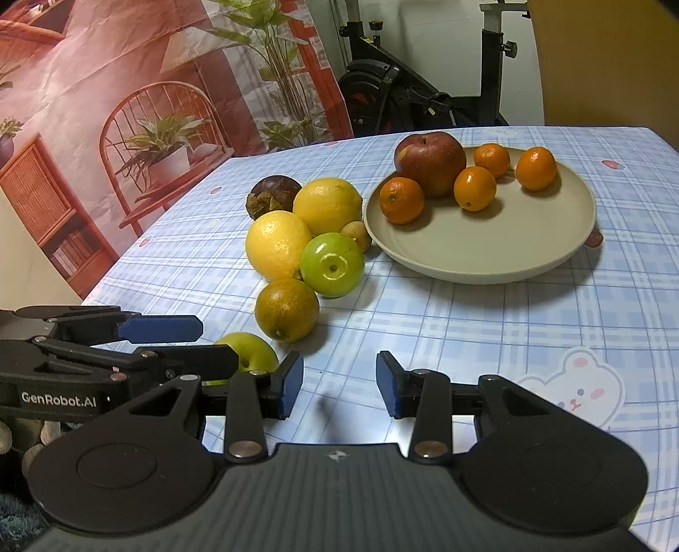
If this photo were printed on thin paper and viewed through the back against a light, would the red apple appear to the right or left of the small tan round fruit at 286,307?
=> left
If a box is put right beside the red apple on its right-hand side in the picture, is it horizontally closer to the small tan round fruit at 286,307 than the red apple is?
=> no
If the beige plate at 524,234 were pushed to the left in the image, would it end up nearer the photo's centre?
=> yes
